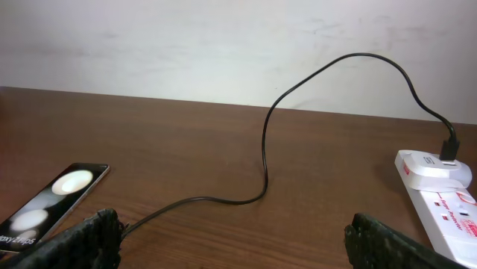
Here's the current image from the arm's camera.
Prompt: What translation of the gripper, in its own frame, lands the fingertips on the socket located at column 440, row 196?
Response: 0.255 m to the right, 0.125 m down, 0.172 m forward.

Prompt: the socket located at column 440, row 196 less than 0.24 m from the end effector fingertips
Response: No.

